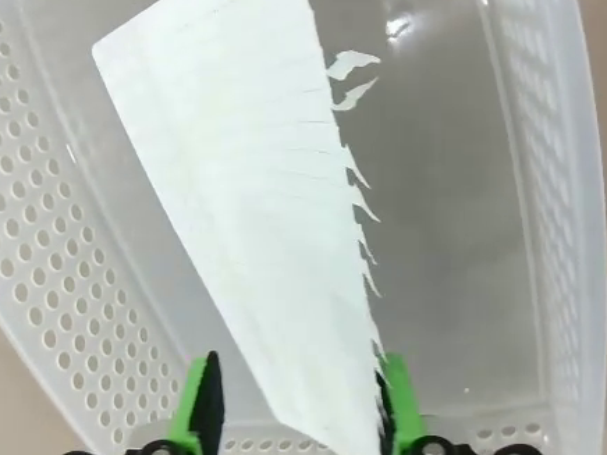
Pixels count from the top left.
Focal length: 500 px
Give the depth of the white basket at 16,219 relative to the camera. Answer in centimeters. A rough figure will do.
19 centimeters

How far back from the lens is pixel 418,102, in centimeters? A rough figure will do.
17 centimeters

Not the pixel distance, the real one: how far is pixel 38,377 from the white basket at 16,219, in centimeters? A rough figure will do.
7 centimeters

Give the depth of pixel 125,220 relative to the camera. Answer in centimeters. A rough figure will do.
23 centimeters

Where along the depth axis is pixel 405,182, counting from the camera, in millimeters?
186 millimeters

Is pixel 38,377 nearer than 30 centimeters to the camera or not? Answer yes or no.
Yes

